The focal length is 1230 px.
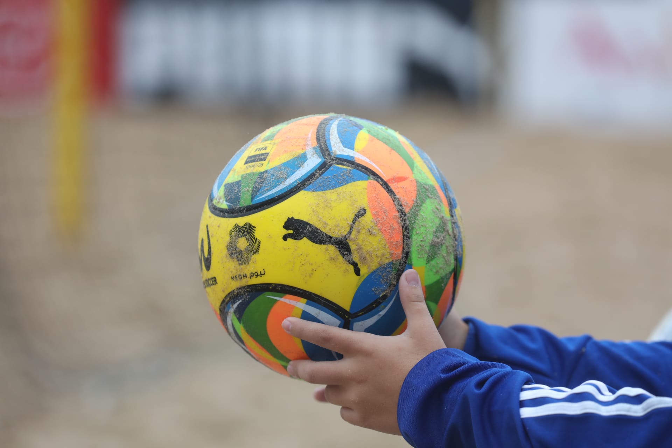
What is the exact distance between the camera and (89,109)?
19359 millimetres

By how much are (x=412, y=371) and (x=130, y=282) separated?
31.3 ft

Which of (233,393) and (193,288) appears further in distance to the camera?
(193,288)

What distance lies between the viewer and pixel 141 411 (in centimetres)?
798

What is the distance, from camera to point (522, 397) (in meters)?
2.28

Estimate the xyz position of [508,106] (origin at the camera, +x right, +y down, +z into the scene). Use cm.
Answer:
(316, -215, 2242)

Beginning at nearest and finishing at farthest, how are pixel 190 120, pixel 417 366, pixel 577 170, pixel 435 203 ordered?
pixel 417 366 → pixel 435 203 → pixel 577 170 → pixel 190 120

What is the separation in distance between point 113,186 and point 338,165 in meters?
13.3

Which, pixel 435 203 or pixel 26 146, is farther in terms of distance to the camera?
pixel 26 146

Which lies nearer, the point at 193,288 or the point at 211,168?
the point at 193,288

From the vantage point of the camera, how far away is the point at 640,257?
43.1ft

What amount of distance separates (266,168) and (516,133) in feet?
60.1

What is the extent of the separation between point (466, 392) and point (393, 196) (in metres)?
0.58

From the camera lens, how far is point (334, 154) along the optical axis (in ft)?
9.12

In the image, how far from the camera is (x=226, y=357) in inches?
378

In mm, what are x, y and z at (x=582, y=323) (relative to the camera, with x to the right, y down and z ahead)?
(2140, 867, 10641)

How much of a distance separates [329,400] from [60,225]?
10.9 meters

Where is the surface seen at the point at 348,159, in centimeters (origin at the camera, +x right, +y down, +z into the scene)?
(3, -15, 277)

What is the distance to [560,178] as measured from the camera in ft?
54.4

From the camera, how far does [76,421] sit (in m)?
7.71

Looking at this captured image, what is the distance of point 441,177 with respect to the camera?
3111 mm

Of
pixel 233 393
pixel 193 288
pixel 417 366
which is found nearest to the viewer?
pixel 417 366

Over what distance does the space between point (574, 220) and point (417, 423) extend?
488 inches
